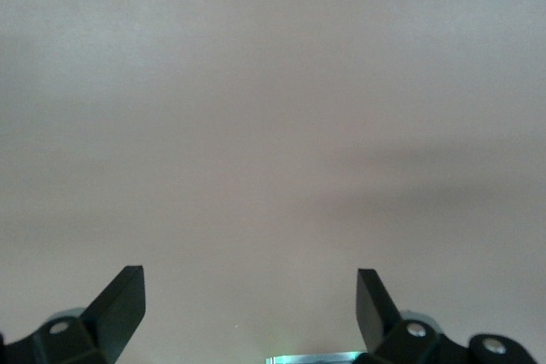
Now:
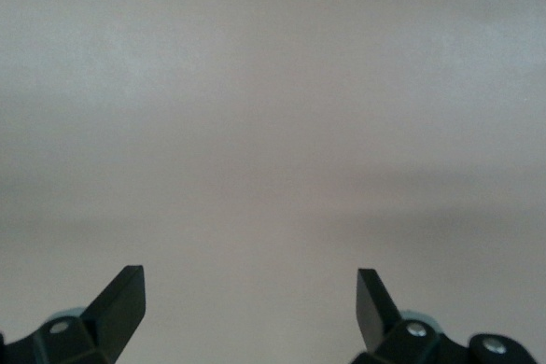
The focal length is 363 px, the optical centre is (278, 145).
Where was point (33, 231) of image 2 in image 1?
[54, 172]
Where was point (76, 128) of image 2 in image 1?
[89, 68]
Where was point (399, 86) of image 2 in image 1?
[406, 12]
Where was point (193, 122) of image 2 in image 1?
[205, 57]
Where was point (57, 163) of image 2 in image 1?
[73, 104]
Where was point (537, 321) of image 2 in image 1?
[536, 234]
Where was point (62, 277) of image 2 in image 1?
[86, 216]
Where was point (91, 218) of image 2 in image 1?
[110, 157]
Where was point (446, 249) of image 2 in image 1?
[453, 171]
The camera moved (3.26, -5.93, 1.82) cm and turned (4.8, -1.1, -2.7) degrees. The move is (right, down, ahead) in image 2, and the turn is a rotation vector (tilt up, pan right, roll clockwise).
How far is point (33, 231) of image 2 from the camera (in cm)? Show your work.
Match in image 1: (54, 172)
Lens distortion: small
With the camera's turn undone = (54, 172) rotated by (-4.8, 1.1, 2.7) degrees = (60, 192)
Disparity in y = 192 - 231 = -39 px
Pixels from centre = 192 - 145 = 47 px
Depth = (focal length · move down - pixels from centre · move ahead) / disparity = (363 · (-5.93) - 47 · 1.82) / (-39) = (-2152.59 - 85.54) / (-39) = -2238.13 / (-39) = 57.4 cm
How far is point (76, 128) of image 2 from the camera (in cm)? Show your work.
Match in image 1: (89, 68)
Lens distortion: small
With the camera's turn undone = (89, 68) rotated by (-4.8, 1.1, 2.7) degrees = (104, 91)
Disparity in y = 91 - 128 = -37 px
Pixels from centre = 91 - 145 = -54 px
Depth = (focal length · move down - pixels from centre · move ahead) / disparity = (363 · (-5.93) - (-54) · 1.82) / (-37) = (-2152.59 - (-98.28)) / (-37) = -2054.31 / (-37) = 55.5 cm
